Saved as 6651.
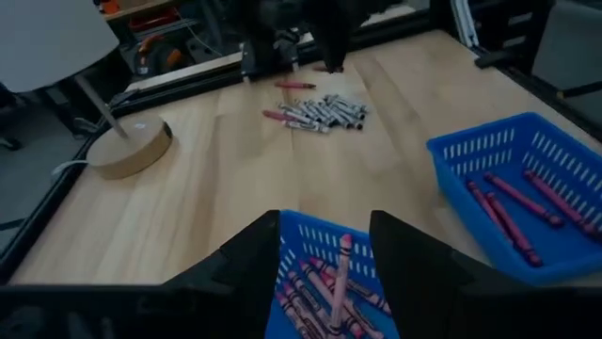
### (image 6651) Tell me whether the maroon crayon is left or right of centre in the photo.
right

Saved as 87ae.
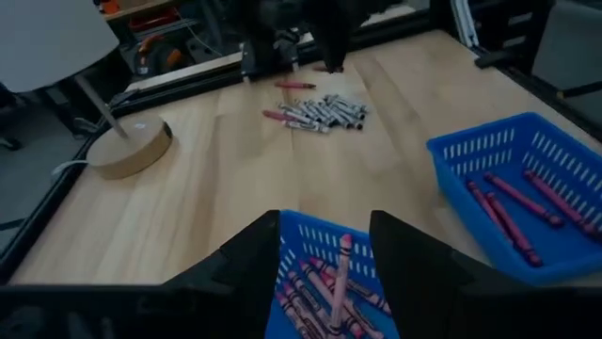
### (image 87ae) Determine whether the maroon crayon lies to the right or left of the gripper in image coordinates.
right

